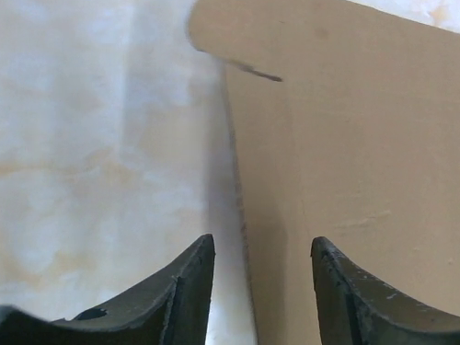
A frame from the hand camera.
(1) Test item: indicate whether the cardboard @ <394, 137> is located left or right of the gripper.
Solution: right
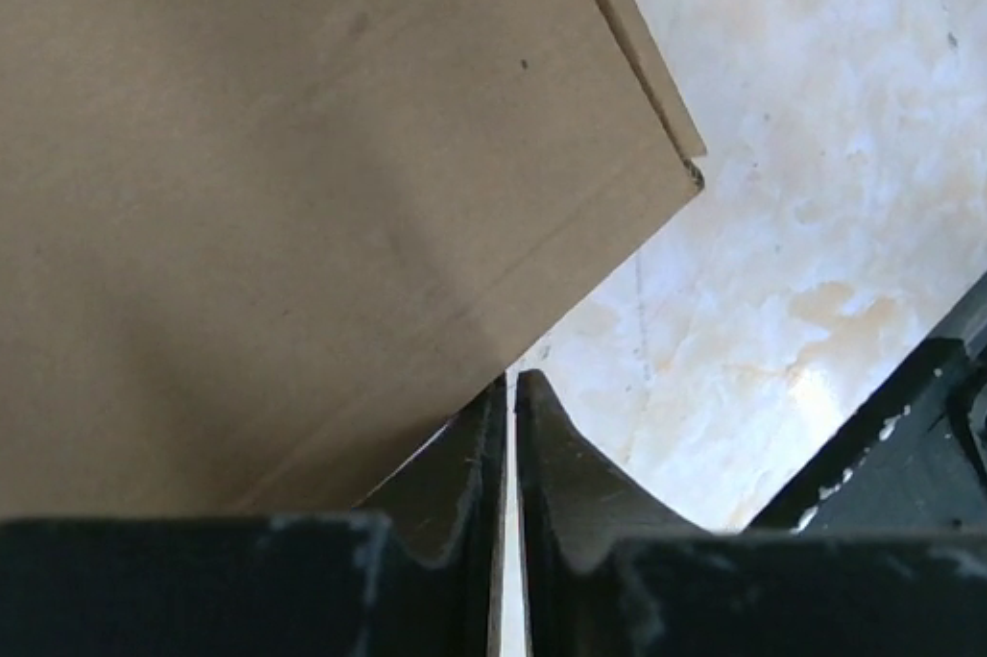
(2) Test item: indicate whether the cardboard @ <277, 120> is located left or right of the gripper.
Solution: left
